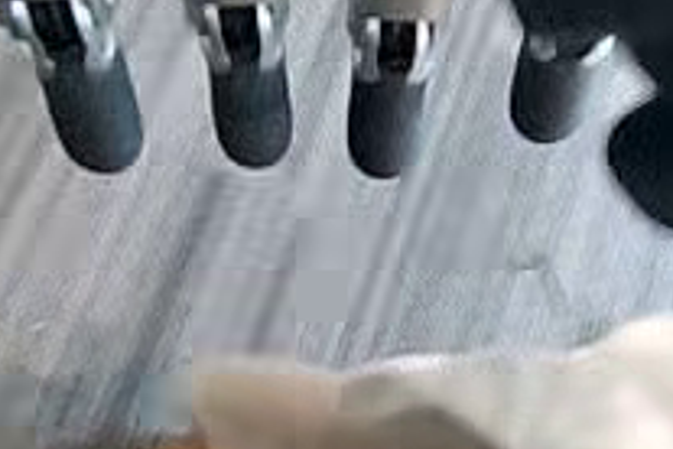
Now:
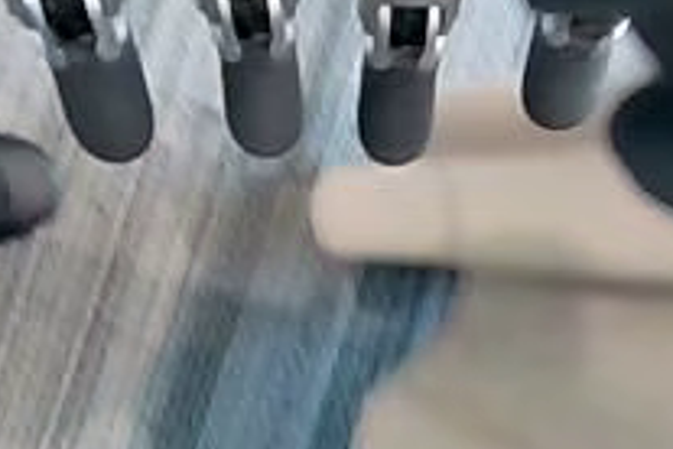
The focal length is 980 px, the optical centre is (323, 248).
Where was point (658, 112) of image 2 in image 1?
on the gripper
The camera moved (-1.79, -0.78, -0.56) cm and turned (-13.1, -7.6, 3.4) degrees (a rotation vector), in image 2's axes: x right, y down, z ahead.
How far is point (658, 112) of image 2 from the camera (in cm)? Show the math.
Same point in image 1: it moves with the camera, so can't triangulate
Depth ≈ 6.5 cm
